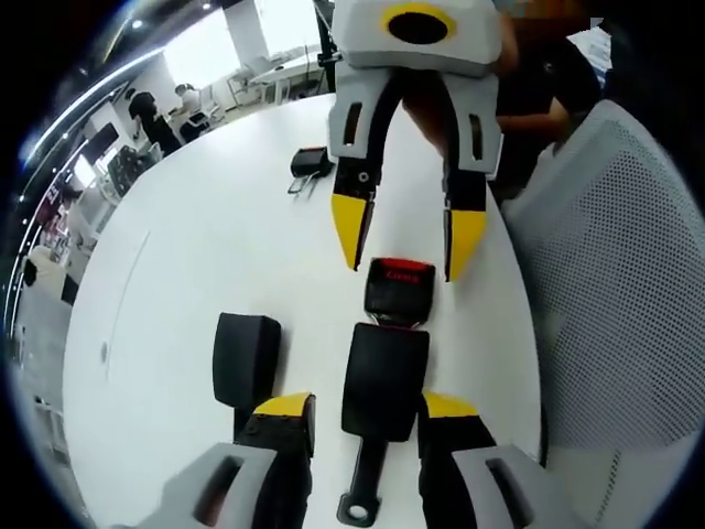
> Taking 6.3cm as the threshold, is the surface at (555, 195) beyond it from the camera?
Yes.
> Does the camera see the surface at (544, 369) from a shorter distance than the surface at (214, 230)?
Yes.
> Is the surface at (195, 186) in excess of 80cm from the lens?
No.
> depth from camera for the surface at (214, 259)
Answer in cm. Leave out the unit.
23.0
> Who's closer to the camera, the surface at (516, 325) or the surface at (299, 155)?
surface at (516, 325)
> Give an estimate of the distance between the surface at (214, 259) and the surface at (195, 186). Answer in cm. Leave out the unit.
23.0
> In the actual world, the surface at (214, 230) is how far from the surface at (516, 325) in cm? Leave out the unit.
34.8
